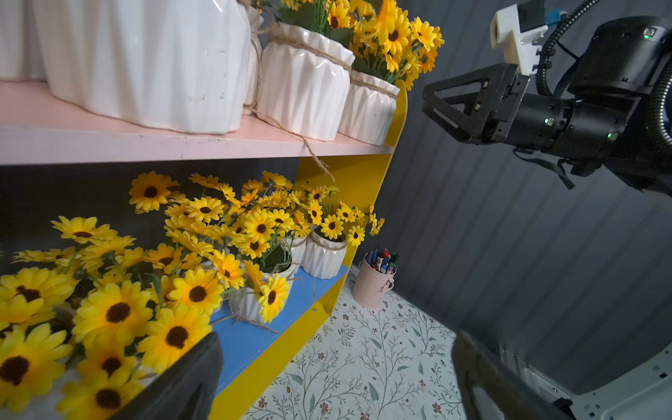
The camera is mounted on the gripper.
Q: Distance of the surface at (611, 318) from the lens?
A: 56.6 cm
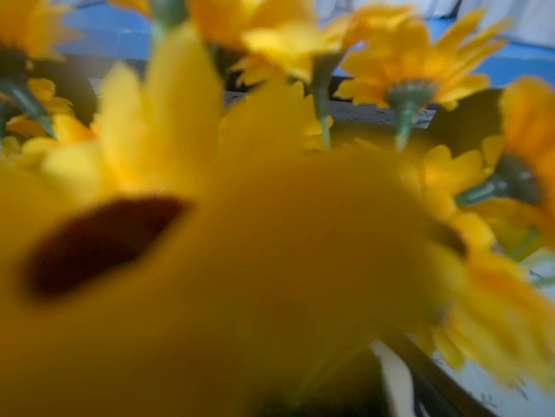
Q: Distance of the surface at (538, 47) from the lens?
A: 10.3 cm
